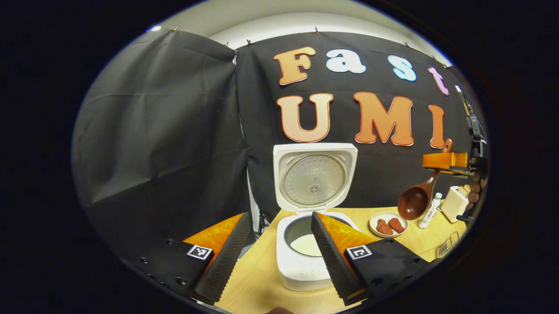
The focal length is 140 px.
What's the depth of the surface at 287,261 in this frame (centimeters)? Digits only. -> 23.2
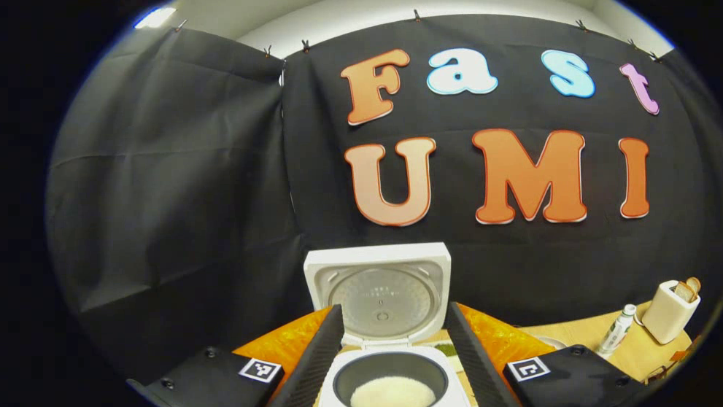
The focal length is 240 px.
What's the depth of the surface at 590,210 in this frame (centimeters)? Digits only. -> 43.4
